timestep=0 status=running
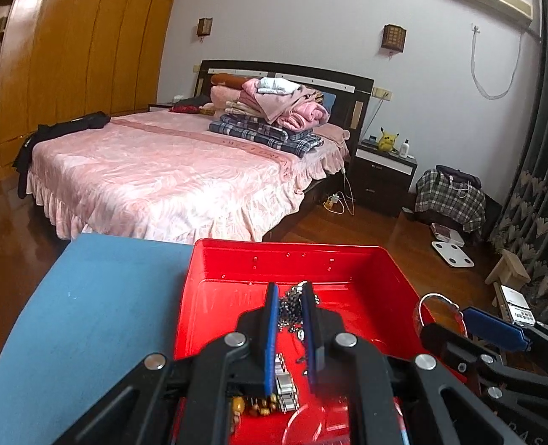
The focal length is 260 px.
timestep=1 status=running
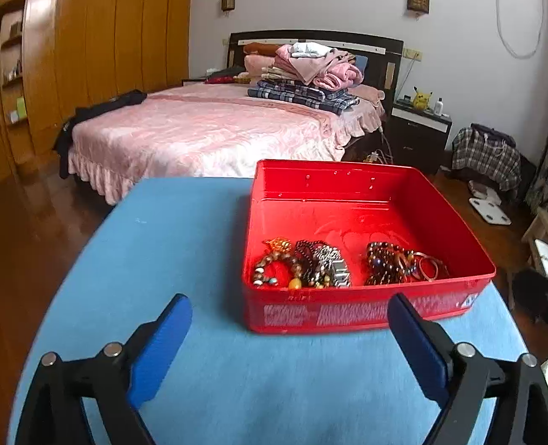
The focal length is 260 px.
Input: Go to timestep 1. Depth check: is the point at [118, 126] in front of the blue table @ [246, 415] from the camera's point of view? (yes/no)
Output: no
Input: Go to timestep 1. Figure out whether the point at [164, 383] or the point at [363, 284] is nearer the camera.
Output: The point at [164, 383], it seems.
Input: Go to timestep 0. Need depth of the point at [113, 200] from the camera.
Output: Around 0.6 metres.
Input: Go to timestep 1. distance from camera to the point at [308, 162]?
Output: Its depth is about 0.4 metres.
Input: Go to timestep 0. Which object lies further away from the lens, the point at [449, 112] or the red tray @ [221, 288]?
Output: The point at [449, 112] is deeper.
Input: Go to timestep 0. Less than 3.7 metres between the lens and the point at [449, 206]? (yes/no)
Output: yes
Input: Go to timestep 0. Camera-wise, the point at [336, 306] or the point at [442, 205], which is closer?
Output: It's the point at [336, 306].
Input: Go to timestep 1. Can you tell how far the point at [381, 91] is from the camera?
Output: About 1.9 metres from the camera.
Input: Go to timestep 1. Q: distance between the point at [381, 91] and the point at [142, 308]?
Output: 2.3 metres
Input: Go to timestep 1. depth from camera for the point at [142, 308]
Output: It's roughly 0.2 metres from the lens.
